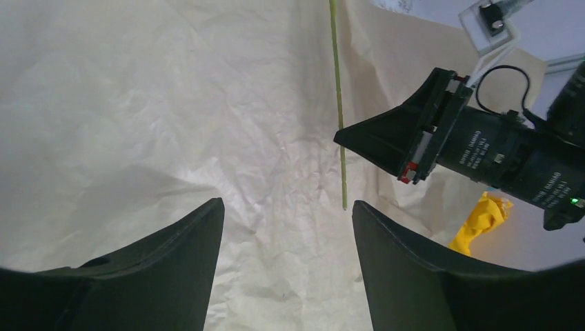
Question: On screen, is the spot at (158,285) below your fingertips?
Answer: yes

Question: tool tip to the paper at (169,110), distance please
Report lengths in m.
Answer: 0.129

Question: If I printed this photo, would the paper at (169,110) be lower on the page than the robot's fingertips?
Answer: no

